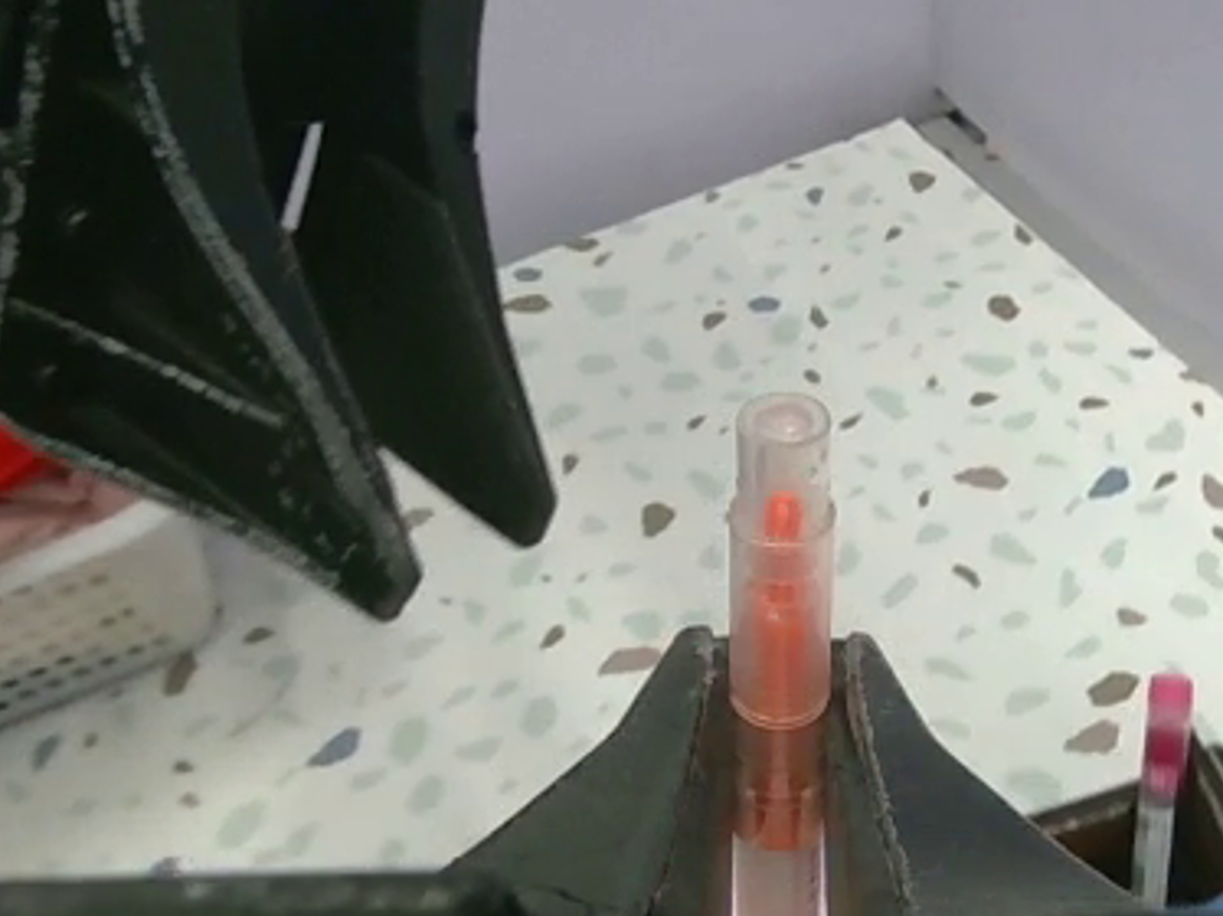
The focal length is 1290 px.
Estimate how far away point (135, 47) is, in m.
0.185
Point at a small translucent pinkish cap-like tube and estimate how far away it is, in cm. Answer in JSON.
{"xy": [783, 521], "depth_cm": 11.8}
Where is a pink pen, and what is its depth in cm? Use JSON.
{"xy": [1169, 727], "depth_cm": 27.9}
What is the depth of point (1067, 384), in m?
0.585
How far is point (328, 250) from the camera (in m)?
0.256
